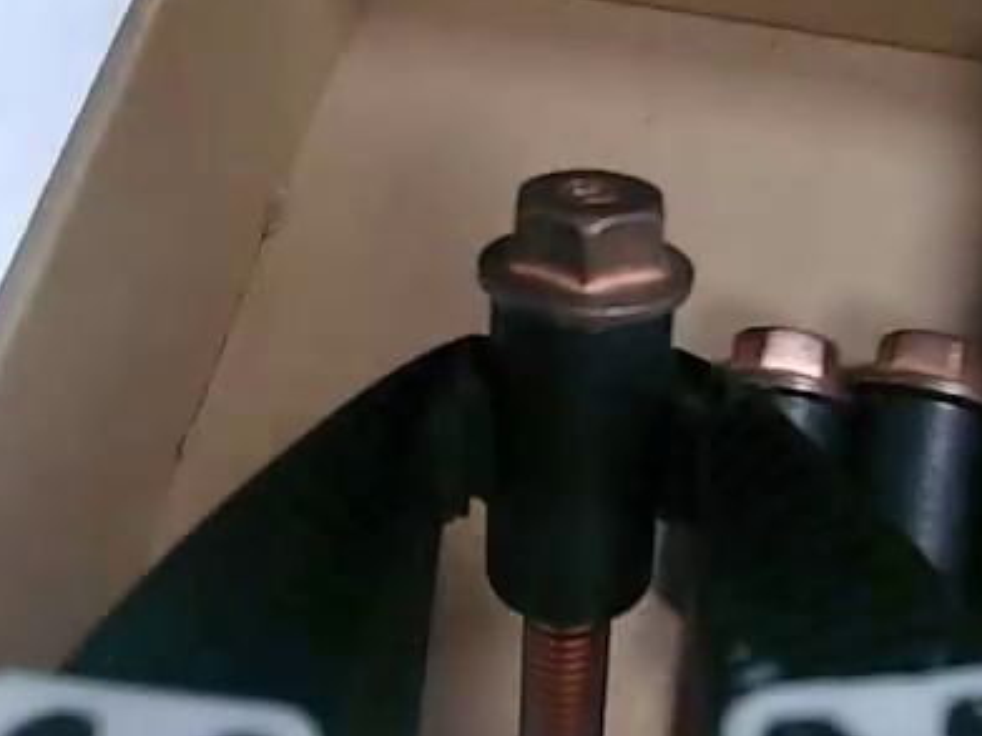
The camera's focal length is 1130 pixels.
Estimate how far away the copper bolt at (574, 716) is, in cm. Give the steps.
True span ≈ 1.0 cm
Opposite edges: (521, 714), (604, 718)
Span in pixels = sqrt((604 - 521)^2 + (718 - 714)^2) = 83 px
Depth = focal length * true span / span in pixels = 1130 * 1.0 / 83 = 13.6 cm
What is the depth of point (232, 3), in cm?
19.3
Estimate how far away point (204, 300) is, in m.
0.198
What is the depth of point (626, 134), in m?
0.213
